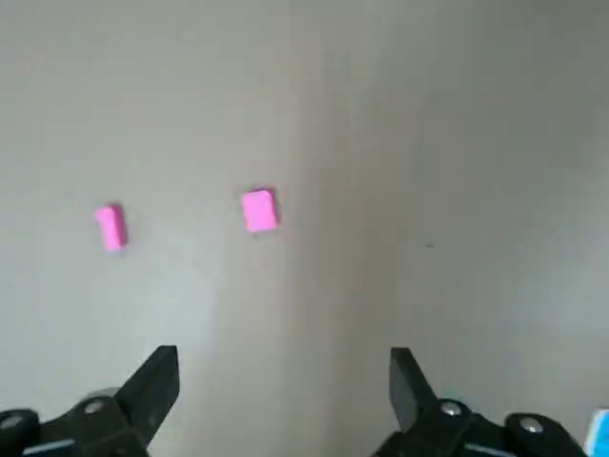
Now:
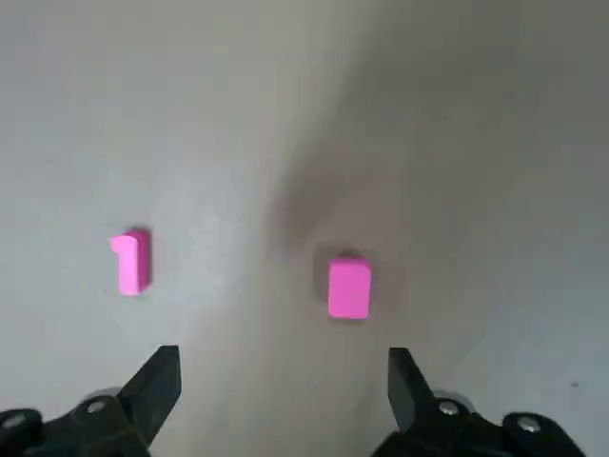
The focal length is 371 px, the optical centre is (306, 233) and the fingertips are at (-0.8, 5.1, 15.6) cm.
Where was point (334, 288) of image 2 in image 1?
[247, 211]
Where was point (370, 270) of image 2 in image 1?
[269, 193]
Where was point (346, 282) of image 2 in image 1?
[255, 204]
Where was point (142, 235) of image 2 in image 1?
[116, 207]
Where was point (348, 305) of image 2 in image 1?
[260, 220]
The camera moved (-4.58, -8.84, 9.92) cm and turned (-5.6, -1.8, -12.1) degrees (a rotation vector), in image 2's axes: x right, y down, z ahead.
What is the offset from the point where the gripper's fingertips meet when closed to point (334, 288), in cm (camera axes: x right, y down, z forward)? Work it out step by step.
In image 1: (247, 211)
Lens distortion: small
Corrected for the turn = (247, 211) rotated by (5.6, 1.8, 12.1) degrees = (268, 164)
Shift in y = 164 - 288 = -124 px
Pixels from centre = 164 - 233 = -69 px
Depth = (focal length × move down - pixels from centre × move ahead) / shift = (371 × (-8.84) - (-69) × 9.92) / (-124) = (-3279.64 - (-684.48)) / (-124) = -2595.16 / (-124) = 20.9 cm
Right of the camera = (x - centre x) × depth / focal length = (334 - 306) × 20.9 / 371 = 1.6 cm
Down from the camera = (y - centre y) × depth / focal length = (288 - 233) × 20.9 / 371 = 3.1 cm
Offset = (right, down, depth) - fingertips = (1.6, 3.1, 20.9) - (-0.8, 5.1, 15.6) = (2.4, -2.0, 5.3) cm
If I closed now, would that point be between the fingertips? no
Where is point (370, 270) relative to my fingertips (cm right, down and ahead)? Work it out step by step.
In image 1: (269, 193)
Lens distortion: small
Corrected for the turn = (269, 193) rotated by (5.6, 1.8, 12.1) degrees = (293, 150)
Shift in y = 150 - 270 = -120 px
Pixels from centre = 150 - 233 = -83 px
Depth = (focal length × move down - pixels from centre × move ahead) / shift = (371 × (-8.84) - (-83) × 9.92) / (-120) = (-3279.64 - (-823.36)) / (-120) = -2456.28 / (-120) = 20.5 cm
Right of the camera = (x - centre x) × depth / focal length = (370 - 306) × 20.5 / 371 = 3.5 cm
Down from the camera = (y - centre y) × depth / focal length = (270 - 233) × 20.5 / 371 = 2.0 cm
Offset = (right, down, depth) - fingertips = (3.5, 2.0, 20.5) - (-0.8, 5.1, 15.6) = (4.3, -3.1, 4.9) cm
If I closed now, would that point be between the fingertips? no
